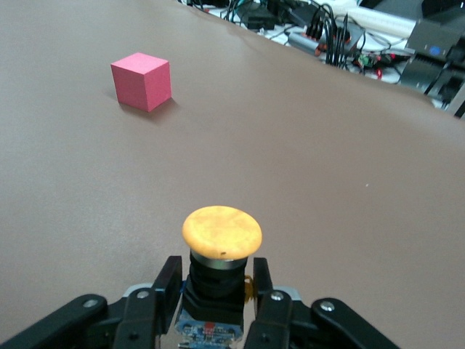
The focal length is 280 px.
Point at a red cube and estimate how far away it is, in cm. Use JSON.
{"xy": [141, 75], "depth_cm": 38.3}
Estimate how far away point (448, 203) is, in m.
0.329
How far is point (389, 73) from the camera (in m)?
0.631
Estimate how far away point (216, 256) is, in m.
0.121
